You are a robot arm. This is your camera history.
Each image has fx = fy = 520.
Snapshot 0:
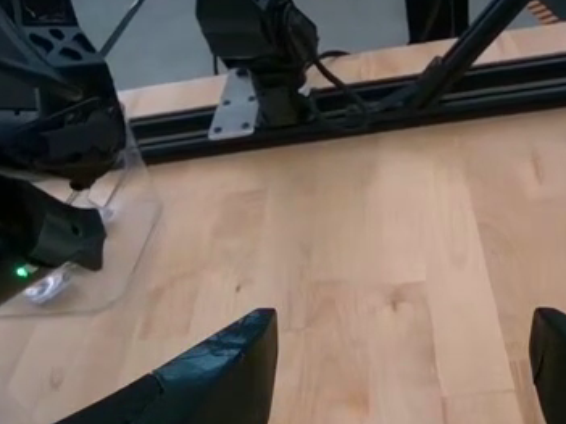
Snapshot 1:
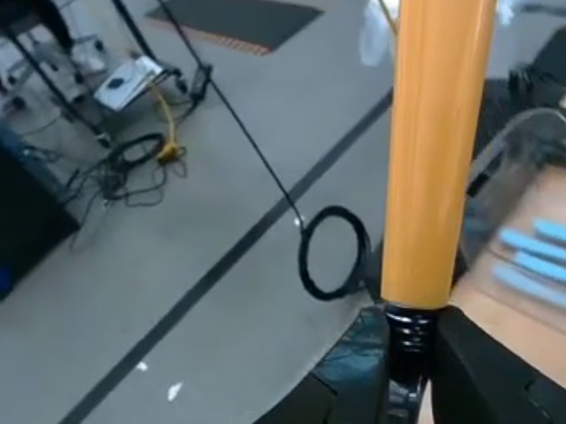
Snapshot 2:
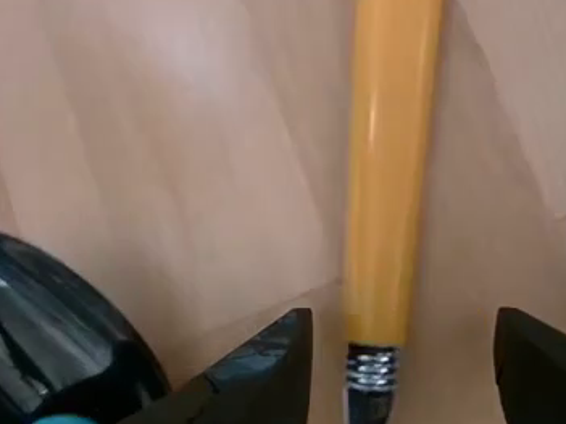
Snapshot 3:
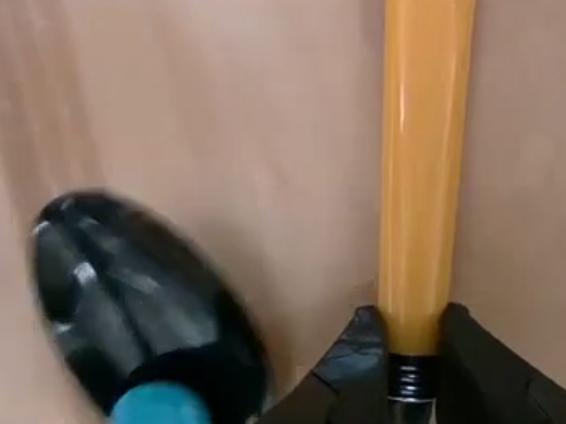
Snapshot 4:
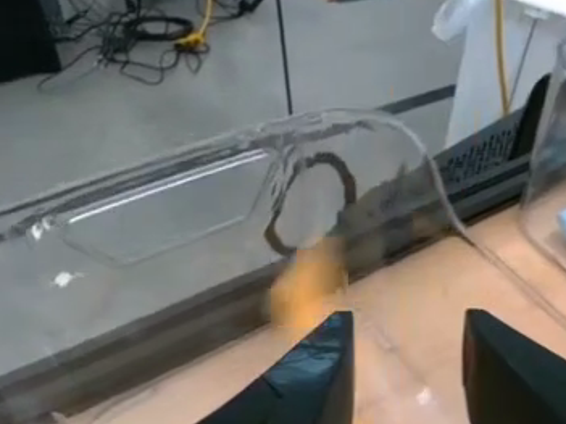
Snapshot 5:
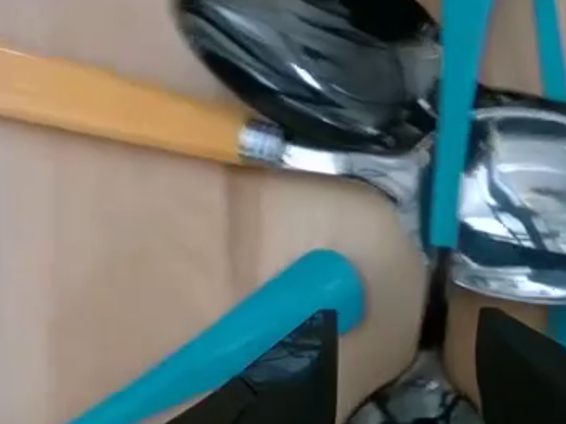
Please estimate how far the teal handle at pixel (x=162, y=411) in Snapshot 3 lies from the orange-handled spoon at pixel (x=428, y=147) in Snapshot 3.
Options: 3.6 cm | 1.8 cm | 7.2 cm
7.2 cm

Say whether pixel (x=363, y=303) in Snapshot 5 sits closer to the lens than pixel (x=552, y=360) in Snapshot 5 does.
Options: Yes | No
No

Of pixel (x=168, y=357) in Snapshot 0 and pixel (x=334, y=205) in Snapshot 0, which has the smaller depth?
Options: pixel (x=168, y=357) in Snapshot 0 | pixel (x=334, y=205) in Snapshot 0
pixel (x=168, y=357) in Snapshot 0

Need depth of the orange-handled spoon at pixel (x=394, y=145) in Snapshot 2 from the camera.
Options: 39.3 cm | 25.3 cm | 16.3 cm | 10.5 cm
10.5 cm

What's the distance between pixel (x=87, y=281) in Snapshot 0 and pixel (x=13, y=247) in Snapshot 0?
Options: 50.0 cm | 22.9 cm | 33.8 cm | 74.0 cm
22.9 cm

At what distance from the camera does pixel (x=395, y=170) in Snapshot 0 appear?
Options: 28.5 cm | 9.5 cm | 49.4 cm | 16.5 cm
49.4 cm

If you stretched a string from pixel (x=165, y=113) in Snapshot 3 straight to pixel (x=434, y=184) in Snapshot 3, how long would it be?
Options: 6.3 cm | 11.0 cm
6.3 cm

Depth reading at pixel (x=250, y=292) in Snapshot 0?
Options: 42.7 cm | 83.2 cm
42.7 cm

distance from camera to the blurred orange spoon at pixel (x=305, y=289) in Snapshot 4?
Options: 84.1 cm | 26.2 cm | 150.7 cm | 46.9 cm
26.2 cm

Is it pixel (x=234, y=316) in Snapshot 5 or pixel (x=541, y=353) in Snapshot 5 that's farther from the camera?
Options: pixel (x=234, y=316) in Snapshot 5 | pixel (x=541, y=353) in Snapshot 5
pixel (x=234, y=316) in Snapshot 5

